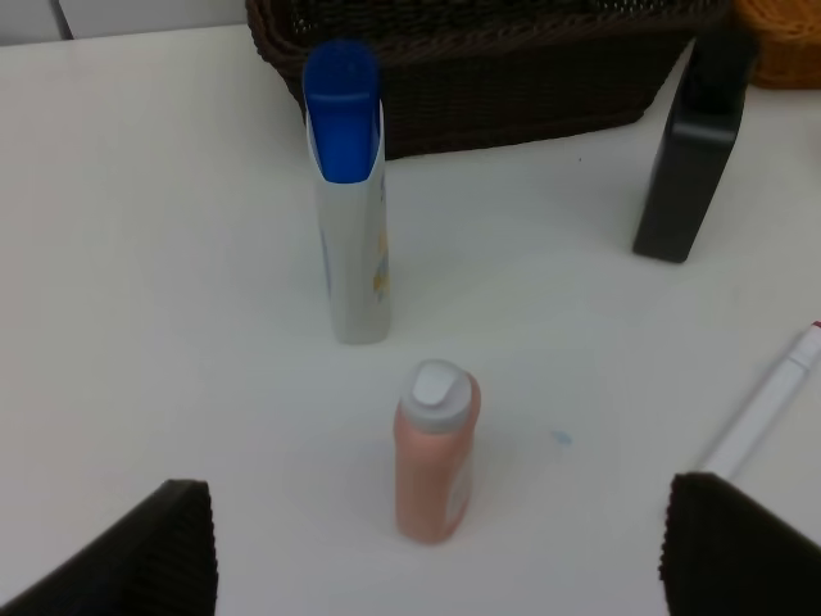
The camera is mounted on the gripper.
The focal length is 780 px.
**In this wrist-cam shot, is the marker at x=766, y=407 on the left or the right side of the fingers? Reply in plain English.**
Right, as far as I can tell.

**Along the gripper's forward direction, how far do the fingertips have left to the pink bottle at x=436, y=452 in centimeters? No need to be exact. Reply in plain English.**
16 cm ahead.

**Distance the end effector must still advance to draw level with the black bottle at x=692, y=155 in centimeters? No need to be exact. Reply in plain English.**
31 cm more.

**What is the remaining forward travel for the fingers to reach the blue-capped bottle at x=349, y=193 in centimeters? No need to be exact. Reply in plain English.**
24 cm.

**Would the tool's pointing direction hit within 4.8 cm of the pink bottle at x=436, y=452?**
nope

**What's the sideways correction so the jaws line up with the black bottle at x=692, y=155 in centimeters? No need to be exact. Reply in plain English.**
Looks like 14 cm right.

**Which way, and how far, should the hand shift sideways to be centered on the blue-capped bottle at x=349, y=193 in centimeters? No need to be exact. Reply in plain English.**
3 cm left.

